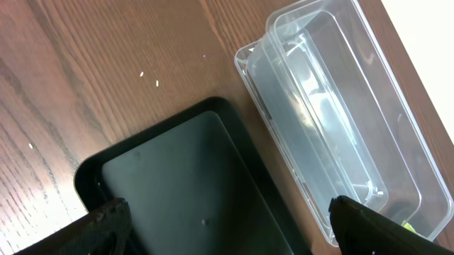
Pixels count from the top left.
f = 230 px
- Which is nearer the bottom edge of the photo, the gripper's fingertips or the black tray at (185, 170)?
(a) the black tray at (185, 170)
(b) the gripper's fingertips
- b
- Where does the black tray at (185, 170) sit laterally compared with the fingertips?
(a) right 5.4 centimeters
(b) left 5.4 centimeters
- b
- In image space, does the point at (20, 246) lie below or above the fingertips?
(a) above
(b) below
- b
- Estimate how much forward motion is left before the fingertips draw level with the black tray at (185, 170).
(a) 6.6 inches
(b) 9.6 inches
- a
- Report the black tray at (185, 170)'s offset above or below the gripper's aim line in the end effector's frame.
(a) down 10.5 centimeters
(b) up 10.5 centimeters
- a
